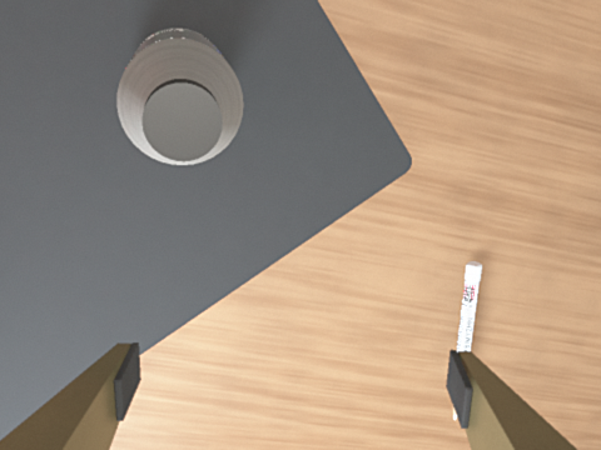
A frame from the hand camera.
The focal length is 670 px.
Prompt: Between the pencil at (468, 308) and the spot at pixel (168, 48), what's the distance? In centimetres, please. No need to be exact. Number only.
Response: 28

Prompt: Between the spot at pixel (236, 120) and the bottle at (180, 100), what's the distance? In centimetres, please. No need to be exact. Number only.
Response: 5

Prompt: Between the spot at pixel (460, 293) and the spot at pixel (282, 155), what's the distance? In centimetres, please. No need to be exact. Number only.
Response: 16

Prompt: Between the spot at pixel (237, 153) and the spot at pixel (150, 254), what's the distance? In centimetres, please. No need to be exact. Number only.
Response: 8

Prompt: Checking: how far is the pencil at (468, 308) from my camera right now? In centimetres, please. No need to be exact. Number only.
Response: 46

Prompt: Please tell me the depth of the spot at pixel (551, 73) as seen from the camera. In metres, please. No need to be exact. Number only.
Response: 0.42

